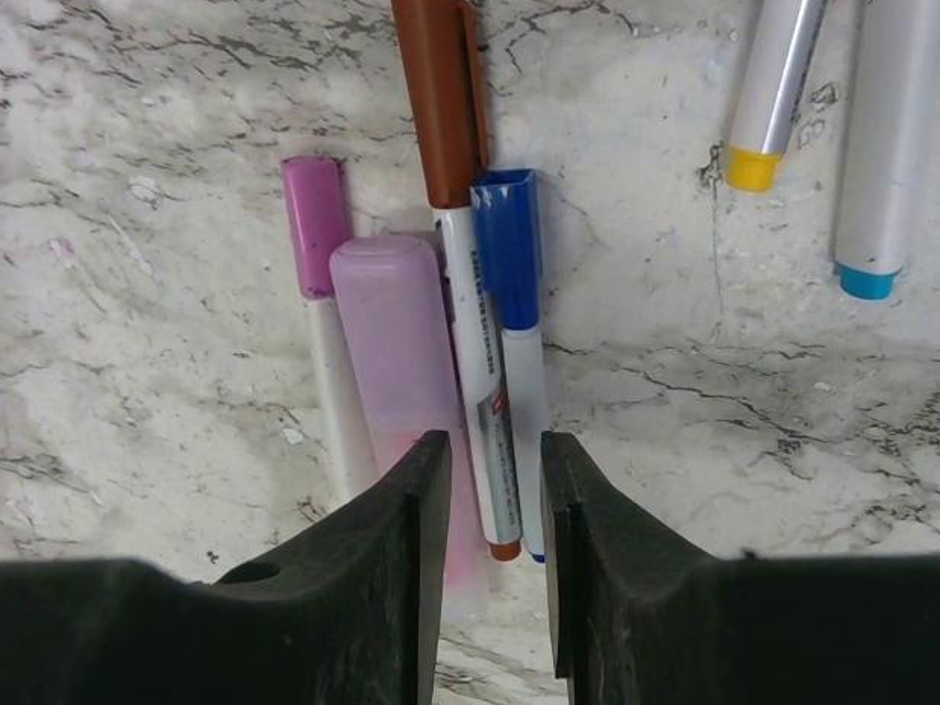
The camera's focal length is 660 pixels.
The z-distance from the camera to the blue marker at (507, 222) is 13.4 cm.
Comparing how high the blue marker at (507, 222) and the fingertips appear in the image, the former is higher.
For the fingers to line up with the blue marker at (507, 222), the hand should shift 0.3 cm right.
